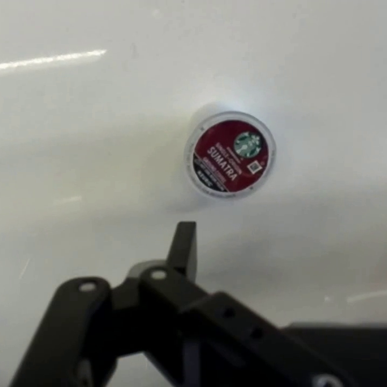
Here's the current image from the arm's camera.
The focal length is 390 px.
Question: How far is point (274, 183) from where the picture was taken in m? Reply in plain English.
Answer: Depth: 0.265 meters.

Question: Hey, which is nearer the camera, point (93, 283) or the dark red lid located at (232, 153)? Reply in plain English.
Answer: The closer one is point (93, 283).

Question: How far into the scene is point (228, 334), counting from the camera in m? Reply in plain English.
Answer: Looks like 0.083 meters.

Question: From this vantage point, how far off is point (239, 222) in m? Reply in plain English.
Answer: About 0.278 meters from the camera.

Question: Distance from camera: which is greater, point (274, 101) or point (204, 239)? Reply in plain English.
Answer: Point (204, 239) is further.

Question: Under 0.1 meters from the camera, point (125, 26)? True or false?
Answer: False

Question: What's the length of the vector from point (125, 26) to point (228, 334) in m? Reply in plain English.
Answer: Close to 0.181 meters.

